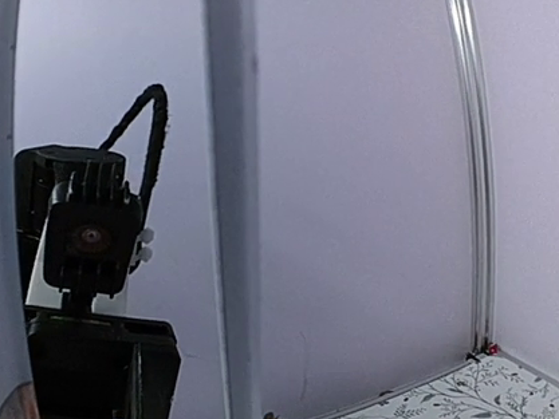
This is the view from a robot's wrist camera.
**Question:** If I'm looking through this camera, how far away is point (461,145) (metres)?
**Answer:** Roughly 0.728 metres.

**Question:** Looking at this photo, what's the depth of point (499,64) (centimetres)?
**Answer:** Roughly 65.3 centimetres.

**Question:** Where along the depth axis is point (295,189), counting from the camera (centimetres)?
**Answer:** Roughly 64.0 centimetres.

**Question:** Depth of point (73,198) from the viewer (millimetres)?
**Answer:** Roughly 152 millimetres.

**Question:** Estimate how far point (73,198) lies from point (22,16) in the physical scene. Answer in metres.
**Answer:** Roughly 0.491 metres.

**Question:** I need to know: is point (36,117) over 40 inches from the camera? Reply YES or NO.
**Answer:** NO.

